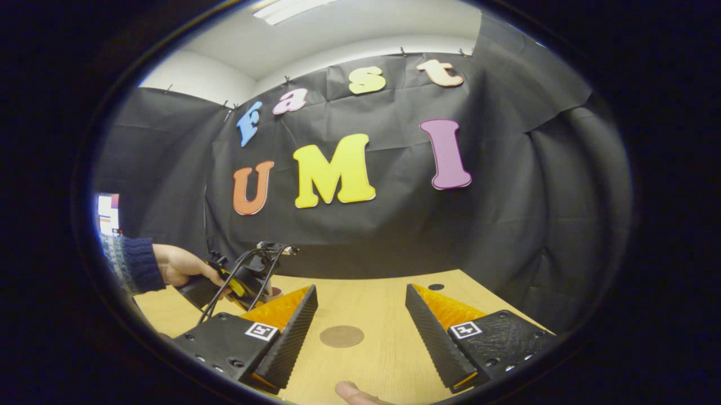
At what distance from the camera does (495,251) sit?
21.21 inches

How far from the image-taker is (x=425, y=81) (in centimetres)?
63.6

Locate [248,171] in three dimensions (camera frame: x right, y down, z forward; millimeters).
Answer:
(-658, -233, 871)

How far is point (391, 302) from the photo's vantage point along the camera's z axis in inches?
17.75

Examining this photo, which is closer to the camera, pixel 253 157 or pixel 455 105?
pixel 455 105

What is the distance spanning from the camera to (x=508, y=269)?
0.512m

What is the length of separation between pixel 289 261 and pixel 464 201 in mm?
782

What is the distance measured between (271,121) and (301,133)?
299mm

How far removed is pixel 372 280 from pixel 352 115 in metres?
0.821

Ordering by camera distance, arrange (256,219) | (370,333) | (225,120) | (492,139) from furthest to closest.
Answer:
(225,120) > (256,219) > (492,139) > (370,333)

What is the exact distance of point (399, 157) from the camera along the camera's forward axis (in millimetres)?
639

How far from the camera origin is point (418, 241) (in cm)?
63.2

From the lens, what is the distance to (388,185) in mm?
649

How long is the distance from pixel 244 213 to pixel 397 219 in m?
0.794

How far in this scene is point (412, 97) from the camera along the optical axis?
0.657 m

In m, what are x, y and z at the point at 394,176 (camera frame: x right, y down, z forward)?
(0.113, -0.124, 0.643)

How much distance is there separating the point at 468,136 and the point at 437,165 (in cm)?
20.1

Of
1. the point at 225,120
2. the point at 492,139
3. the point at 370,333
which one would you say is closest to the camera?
the point at 370,333

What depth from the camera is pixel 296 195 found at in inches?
30.27

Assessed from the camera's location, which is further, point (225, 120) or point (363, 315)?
point (225, 120)

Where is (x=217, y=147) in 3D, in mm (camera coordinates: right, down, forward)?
(-1075, -505, 945)

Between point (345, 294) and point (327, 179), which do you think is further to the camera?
point (327, 179)

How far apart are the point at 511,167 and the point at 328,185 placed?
750 mm
